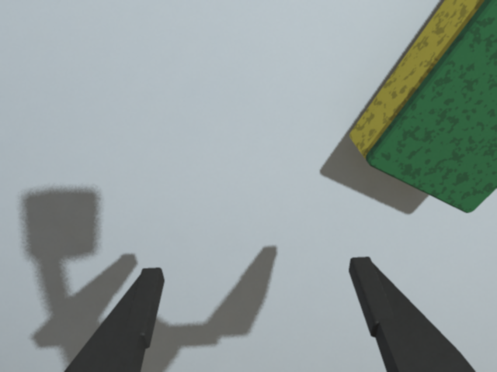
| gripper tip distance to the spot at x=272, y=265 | 95 mm |
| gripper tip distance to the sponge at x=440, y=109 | 107 mm |
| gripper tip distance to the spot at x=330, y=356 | 202 mm |
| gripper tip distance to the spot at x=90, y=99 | 119 mm |
